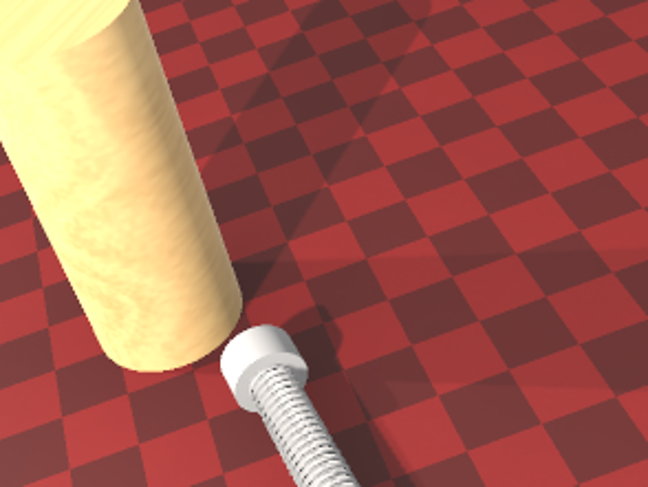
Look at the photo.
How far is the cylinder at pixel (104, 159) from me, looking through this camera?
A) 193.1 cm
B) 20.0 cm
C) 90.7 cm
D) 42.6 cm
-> B
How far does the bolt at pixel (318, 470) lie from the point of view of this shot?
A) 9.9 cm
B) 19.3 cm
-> B
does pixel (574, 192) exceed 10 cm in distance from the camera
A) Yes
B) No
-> A
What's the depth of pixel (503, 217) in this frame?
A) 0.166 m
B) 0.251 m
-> B
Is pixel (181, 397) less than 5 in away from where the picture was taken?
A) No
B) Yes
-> A
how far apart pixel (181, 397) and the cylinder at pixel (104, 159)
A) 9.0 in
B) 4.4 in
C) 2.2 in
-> C
